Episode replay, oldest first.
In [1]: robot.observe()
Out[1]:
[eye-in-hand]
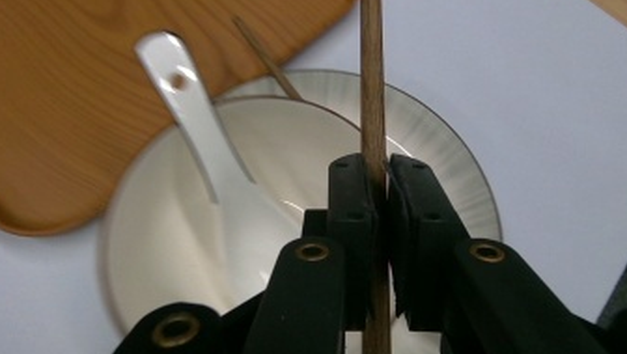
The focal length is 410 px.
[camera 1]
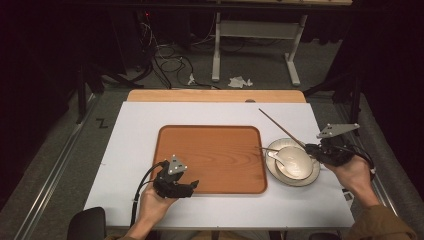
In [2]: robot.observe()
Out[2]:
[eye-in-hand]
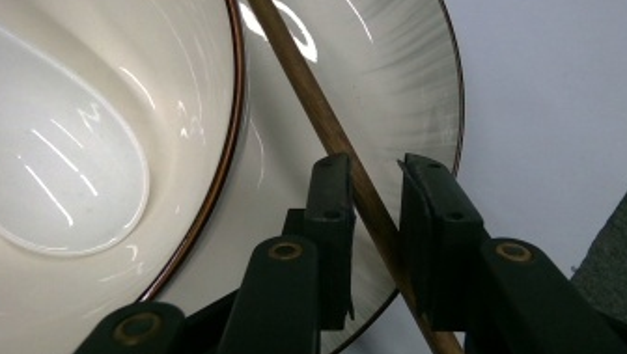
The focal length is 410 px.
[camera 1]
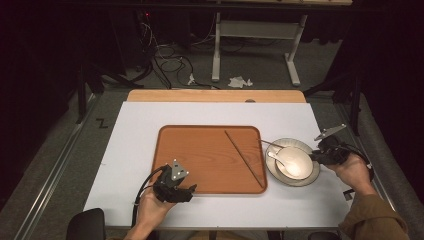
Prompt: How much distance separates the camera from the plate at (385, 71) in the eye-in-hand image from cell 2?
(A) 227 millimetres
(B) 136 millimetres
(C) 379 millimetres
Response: B

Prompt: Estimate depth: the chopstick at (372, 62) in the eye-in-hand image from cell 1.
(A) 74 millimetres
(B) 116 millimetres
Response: B

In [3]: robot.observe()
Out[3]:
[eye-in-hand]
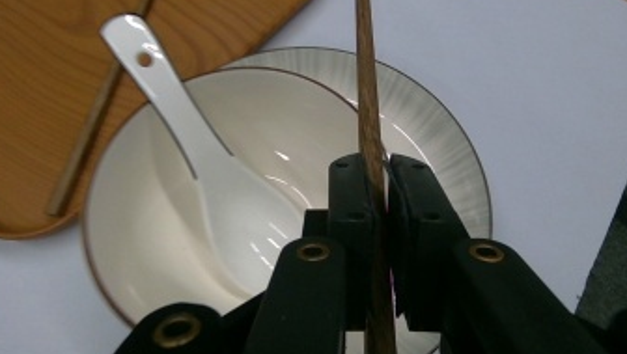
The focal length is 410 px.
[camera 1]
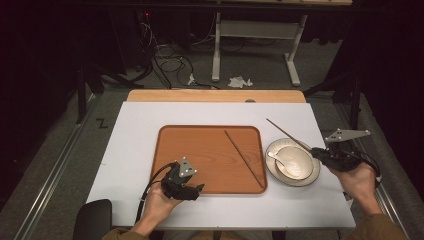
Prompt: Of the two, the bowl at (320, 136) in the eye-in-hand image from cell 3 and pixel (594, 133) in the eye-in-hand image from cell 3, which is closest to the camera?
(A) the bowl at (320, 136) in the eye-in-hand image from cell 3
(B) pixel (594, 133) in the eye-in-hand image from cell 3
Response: A

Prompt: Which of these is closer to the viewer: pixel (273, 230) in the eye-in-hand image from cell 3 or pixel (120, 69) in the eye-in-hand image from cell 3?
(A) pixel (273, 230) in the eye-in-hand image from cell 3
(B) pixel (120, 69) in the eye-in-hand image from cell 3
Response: A

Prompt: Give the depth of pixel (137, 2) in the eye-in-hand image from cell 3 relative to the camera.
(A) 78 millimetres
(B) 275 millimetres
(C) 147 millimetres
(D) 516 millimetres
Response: B

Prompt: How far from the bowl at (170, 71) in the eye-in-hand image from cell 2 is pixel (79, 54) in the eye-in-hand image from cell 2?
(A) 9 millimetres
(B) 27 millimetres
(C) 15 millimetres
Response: B

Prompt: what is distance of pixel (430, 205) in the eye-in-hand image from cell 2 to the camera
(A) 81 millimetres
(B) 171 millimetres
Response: A

